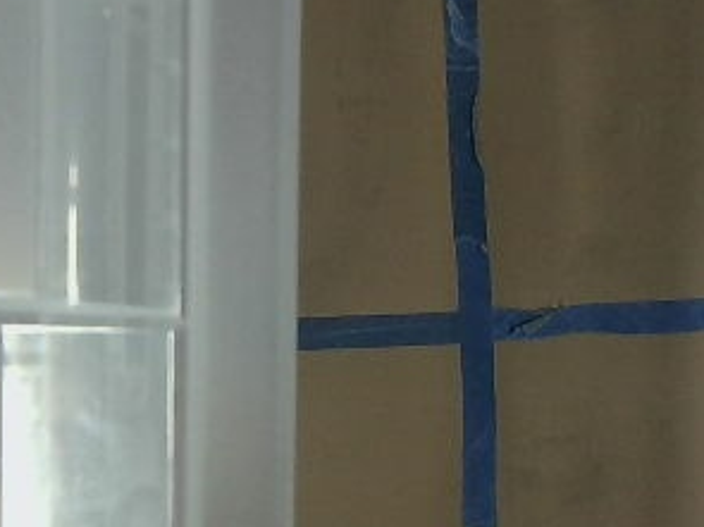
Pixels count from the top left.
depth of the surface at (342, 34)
Roughly 32.8 centimetres
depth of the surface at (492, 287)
Roughly 33.4 centimetres
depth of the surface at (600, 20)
Roughly 32.6 centimetres
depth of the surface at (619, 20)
Roughly 32.6 centimetres
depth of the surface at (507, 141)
Roughly 33.0 centimetres
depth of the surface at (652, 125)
Roughly 32.8 centimetres
